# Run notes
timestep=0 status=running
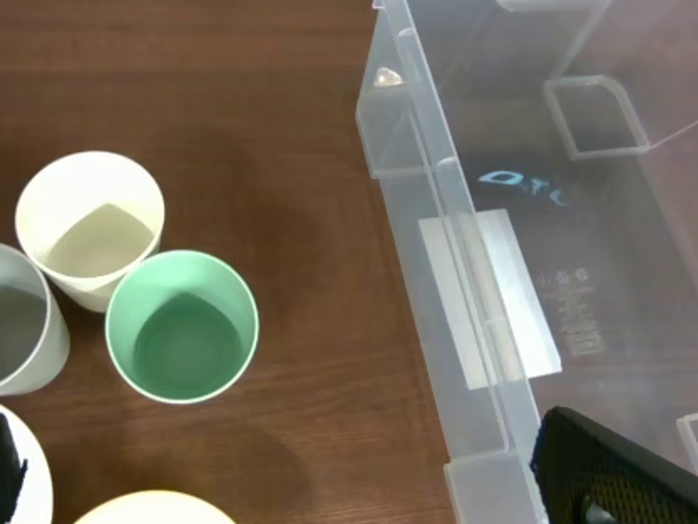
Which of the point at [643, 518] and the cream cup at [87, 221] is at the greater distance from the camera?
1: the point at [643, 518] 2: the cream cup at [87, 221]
2: the cream cup at [87, 221]

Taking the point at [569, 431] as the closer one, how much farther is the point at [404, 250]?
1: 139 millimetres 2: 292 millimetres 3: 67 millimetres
2: 292 millimetres

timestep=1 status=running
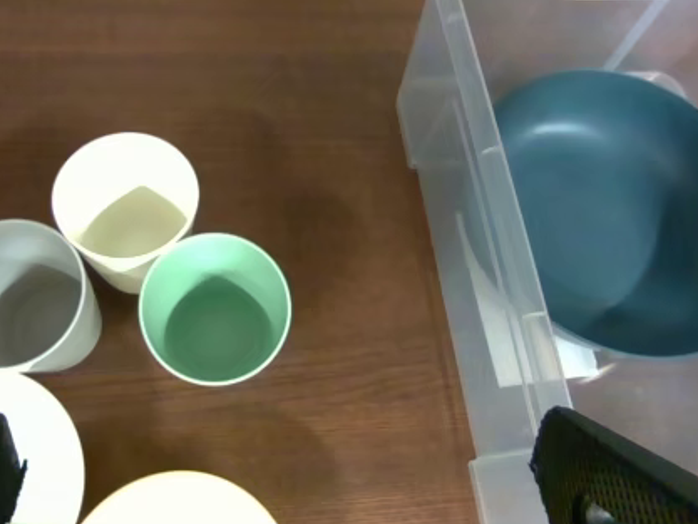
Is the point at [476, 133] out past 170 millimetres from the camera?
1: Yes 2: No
1: Yes

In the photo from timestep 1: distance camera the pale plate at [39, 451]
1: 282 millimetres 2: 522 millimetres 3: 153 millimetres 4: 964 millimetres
1: 282 millimetres

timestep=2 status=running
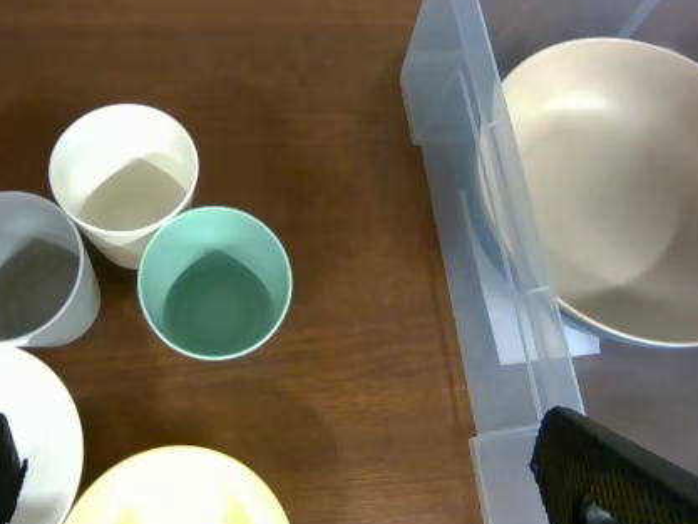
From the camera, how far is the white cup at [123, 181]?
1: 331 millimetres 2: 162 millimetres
1: 331 millimetres

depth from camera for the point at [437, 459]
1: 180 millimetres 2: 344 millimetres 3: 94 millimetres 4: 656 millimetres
2: 344 millimetres

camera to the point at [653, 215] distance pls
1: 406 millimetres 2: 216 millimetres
1: 406 millimetres

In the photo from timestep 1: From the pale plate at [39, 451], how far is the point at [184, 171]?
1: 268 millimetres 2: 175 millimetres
2: 175 millimetres

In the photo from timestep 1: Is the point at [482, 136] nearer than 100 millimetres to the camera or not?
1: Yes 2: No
2: No

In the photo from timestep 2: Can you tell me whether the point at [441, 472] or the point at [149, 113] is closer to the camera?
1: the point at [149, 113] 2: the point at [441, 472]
1: the point at [149, 113]

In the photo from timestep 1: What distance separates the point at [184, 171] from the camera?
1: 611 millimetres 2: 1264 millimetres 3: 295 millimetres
3: 295 millimetres

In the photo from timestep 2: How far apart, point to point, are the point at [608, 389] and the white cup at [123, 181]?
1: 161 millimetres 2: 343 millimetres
2: 343 millimetres

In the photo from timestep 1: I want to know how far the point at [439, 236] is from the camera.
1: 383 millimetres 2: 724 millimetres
1: 383 millimetres

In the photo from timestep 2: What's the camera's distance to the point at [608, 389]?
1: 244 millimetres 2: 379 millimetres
2: 379 millimetres

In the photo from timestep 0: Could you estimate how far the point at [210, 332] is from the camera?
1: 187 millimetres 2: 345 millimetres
2: 345 millimetres

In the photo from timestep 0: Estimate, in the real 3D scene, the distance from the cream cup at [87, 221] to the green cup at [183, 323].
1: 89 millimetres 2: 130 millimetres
1: 89 millimetres

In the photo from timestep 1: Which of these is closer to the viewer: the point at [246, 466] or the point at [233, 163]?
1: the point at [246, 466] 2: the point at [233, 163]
1: the point at [246, 466]

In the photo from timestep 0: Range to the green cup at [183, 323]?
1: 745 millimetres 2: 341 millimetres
2: 341 millimetres

